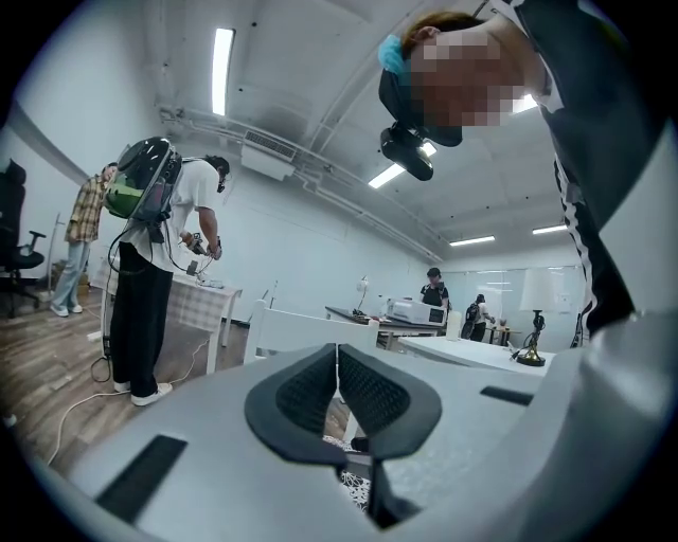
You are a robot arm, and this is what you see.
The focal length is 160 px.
(1) So how far away from us is the spot at x=307, y=237 in this picture? (Unit: metres) A rough figure will do. Use a full sentence.
Solution: The spot at x=307, y=237 has a depth from the camera of 3.3 m.
(2) quick q: the spot at x=470, y=286 under 7 m from the cam? True or false?
Solution: True.
(3) Work out how far the spot at x=420, y=315 is from the camera's viewpoint. (Unit: metres) A rough figure will do. Use a full sentence.
Solution: The spot at x=420, y=315 is at a depth of 1.7 m.
(4) Please tell me the depth of the spot at x=314, y=293 as seen from the camera. (Unit: metres) A rough figure will do. Use a full sentence.
Solution: In camera coordinates, the spot at x=314, y=293 has a depth of 3.3 m.
